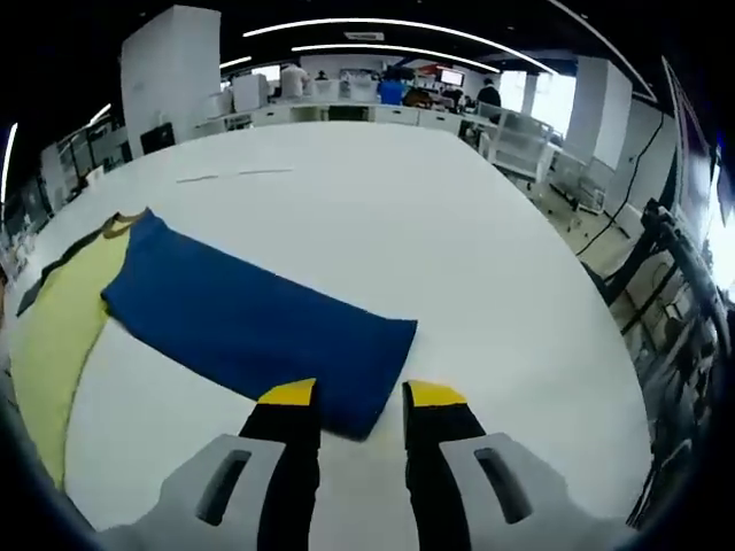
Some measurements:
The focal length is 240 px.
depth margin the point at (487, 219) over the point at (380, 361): 14.2 centimetres
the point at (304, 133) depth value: 63.5 centimetres
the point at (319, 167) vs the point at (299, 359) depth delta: 25.4 centimetres
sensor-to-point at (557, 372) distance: 13.1 centimetres
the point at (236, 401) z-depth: 11.9 centimetres
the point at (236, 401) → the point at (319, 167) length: 38.6 centimetres
